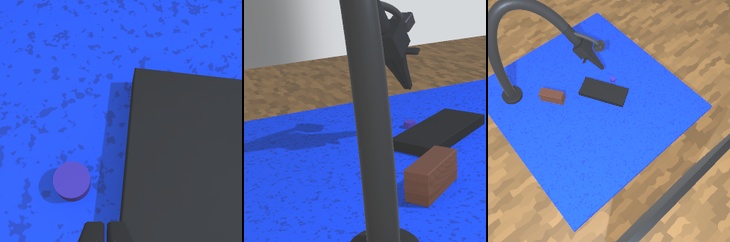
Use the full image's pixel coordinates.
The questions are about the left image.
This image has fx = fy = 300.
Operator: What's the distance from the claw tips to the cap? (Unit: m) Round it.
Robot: 0.10
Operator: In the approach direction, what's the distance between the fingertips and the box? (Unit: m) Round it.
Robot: 0.09
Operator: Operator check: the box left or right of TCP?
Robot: right
